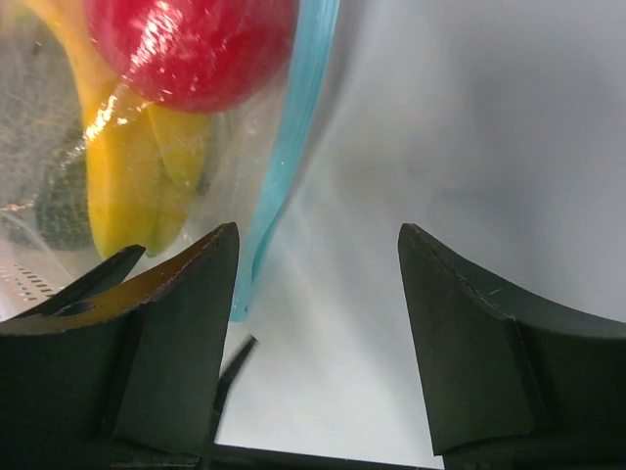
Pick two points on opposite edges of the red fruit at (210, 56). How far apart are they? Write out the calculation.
Actual span ≈ 8.1 cm
Edge pixels: (103, 56), (288, 56)
Apparent span = 288 − 103 = 185 px
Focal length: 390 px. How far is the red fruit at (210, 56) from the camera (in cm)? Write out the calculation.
Distance from the camera = focal length × actual span ÷ apparent span = 390 × 8.1 ÷ 185 = 17.1 cm
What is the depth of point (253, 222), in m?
0.231
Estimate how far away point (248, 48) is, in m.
0.164
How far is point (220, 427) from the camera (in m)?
0.309
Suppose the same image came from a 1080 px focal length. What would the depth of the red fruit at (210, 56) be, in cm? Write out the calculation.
Distance from the camera = focal length × actual span ÷ apparent span = 1080 × 8.1 ÷ 185 = 47.3 cm
